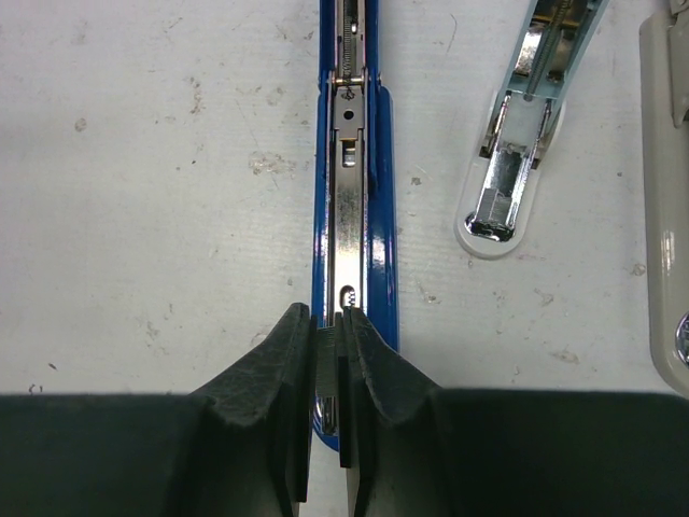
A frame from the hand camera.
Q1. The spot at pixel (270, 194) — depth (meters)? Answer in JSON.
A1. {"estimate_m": 0.210}

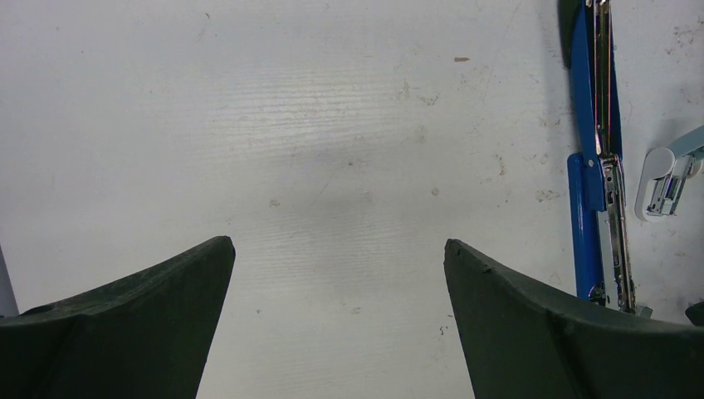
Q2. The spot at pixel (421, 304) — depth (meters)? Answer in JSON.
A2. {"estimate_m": 0.327}

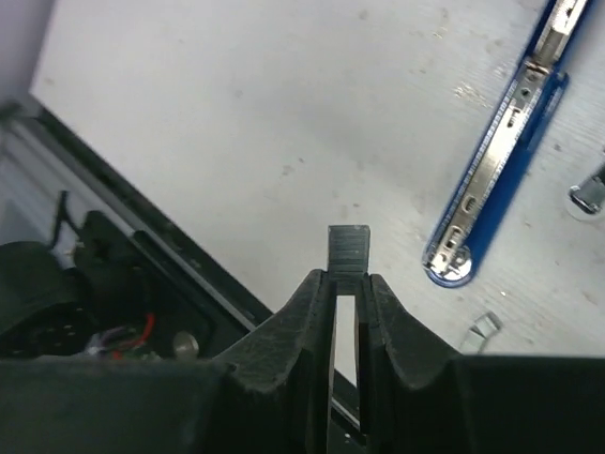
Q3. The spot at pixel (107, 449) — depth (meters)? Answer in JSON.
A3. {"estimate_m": 0.031}

